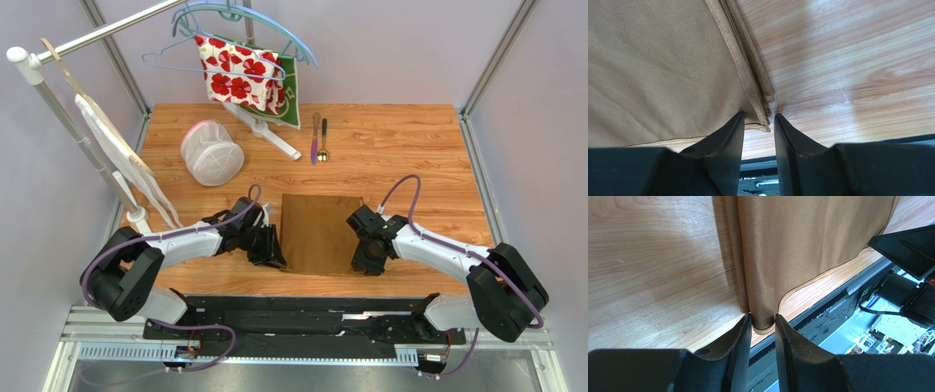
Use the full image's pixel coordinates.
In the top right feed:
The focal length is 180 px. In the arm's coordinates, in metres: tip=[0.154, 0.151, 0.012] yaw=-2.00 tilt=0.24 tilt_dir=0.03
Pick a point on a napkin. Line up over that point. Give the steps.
Napkin: pixel (661, 61)
Going straight down, the gripper lands at: (758, 117)
Gap right in the image ~ -0.073 m
Gap up in the image ~ 0.048 m
Image right, in the arm's axes = (cos(yaw), sin(yaw)) = (cos(-2.00), sin(-2.00)) = (-0.416, -0.909)
Image up, in the arm's axes = (-sin(yaw), cos(yaw)) = (0.909, -0.416)
Move = gap right * image right + gap up * image up = -0.073 * (-0.416, -0.909) + 0.048 * (0.909, -0.416) = (0.074, 0.046) m
New position = tip + move = (0.154, 0.151) + (0.074, 0.046) = (0.228, 0.197) m
Length of the move = sqrt(0.074**2 + 0.046**2) = 0.087 m
Lined up before the move (within 0.02 m)? 0.087 >= 0.02, so no
